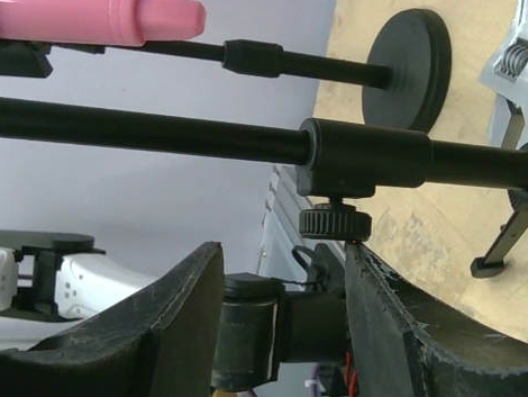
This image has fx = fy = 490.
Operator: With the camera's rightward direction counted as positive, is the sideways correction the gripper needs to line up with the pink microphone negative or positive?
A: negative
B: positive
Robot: A
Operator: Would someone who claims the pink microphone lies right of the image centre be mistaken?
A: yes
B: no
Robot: A
